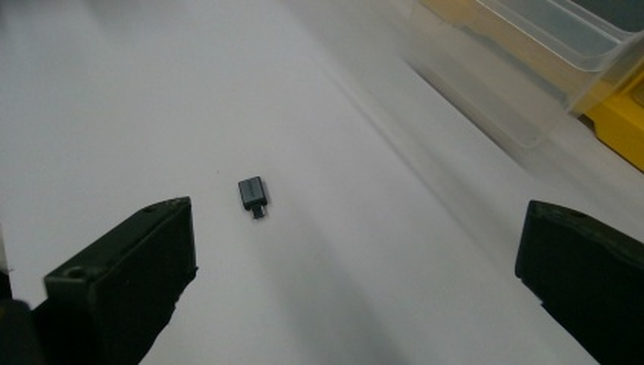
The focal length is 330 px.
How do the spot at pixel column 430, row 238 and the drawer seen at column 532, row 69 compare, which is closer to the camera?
the drawer seen at column 532, row 69
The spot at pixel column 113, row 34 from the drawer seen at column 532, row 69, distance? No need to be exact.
33 cm
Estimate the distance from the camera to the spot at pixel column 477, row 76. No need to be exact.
19 cm
